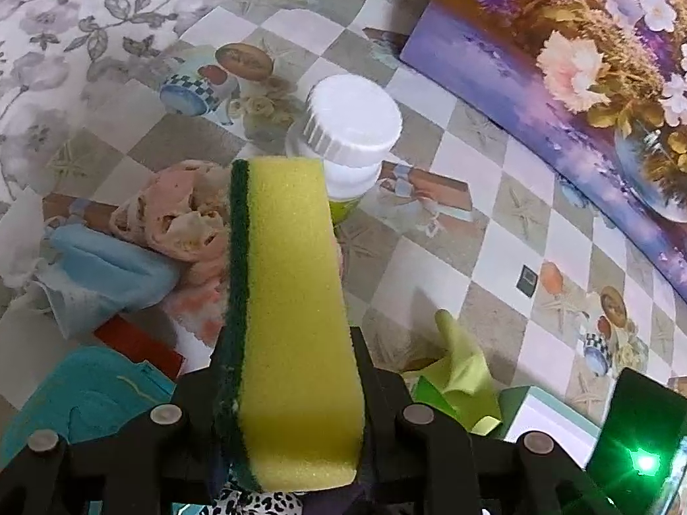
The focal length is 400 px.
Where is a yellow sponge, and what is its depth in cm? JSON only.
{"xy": [289, 411], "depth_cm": 7.7}
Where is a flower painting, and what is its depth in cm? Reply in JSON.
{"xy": [542, 36], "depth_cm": 28.2}
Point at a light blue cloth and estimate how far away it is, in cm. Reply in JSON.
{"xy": [99, 275], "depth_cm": 18.9}
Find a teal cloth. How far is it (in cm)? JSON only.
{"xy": [95, 391], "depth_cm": 13.6}
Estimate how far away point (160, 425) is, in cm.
7.3
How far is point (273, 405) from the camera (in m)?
0.08
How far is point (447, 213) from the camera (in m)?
0.31
